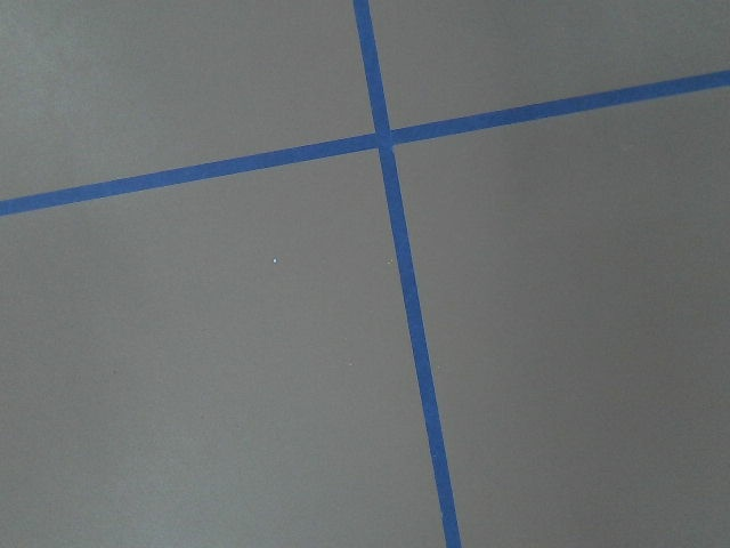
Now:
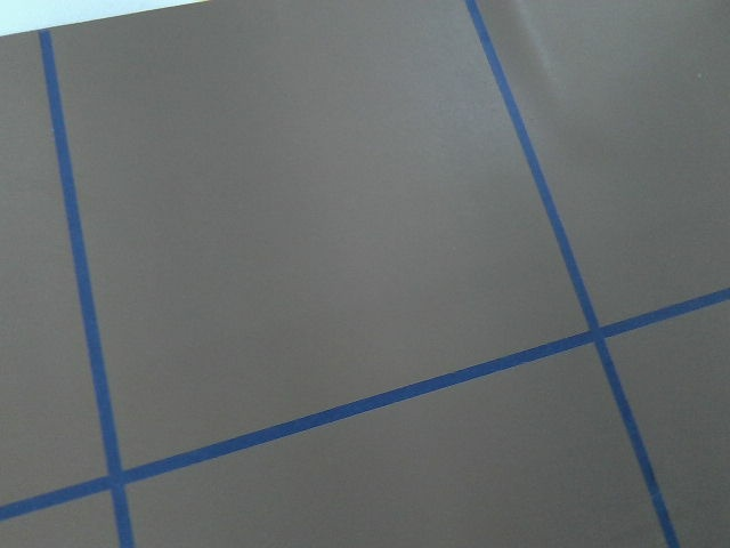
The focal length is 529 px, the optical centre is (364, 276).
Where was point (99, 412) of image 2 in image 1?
[357, 64]
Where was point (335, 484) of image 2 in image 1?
[619, 177]
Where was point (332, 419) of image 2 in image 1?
[623, 103]
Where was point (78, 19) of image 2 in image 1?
out of view
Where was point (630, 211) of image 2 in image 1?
out of view
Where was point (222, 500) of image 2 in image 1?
[489, 178]
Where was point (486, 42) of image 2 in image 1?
out of view
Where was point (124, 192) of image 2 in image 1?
out of view
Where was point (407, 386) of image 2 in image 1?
[720, 74]
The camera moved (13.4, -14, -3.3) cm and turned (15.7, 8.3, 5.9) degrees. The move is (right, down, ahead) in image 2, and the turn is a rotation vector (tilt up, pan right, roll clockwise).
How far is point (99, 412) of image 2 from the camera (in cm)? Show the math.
In image 1: (357, 64)
Lens distortion: small
With the camera's turn undone = (357, 64) rotated by (-15.7, -8.3, -5.9) degrees = (269, 223)
Shift in y = 223 − 412 = -189 px
Pixels from centre = 223 − 276 = -53 px
Depth = (focal length × move down − pixels from centre × move ahead) / shift = (529 × (-14) − (-53) × (-3.3)) / (-189) = (-7406 − 174.9) / (-189) = -7580.9 / (-189) = 40.1 cm
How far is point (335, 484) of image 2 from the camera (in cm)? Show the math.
In image 1: (619, 177)
Lens distortion: small
With the camera's turn undone = (619, 177) rotated by (-15.7, -8.3, -5.9) degrees = (523, 305)
Shift in x = 523 − 335 = 188 px
Pixels from centre = 523 − 364 = 159 px
Depth = (focal length × move right − pixels from centre × move ahead) / shift = (529 × 13.4 − 159 × (-3.3)) / 188 = (7088.6 − (-524.7)) / 188 = 7613.3 / 188 = 40.5 cm
